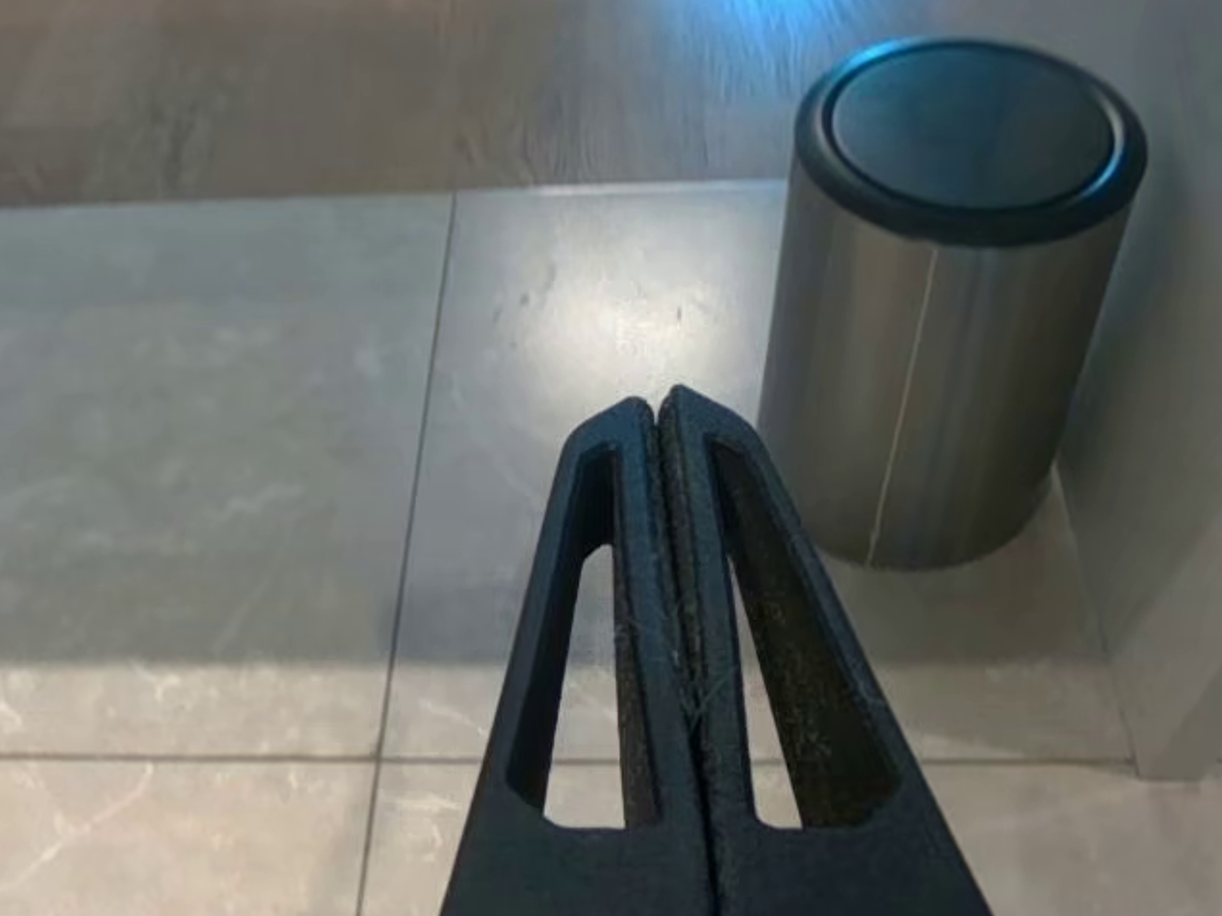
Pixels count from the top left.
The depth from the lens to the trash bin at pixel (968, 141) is 72 centimeters.
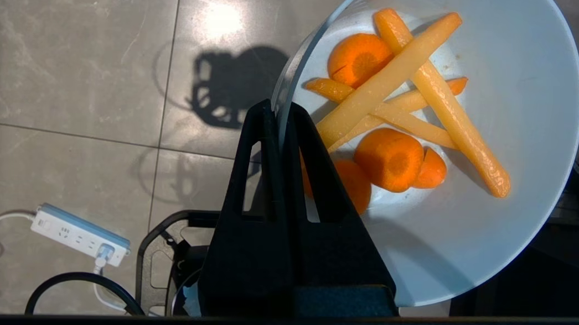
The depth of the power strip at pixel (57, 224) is 78 centimeters.
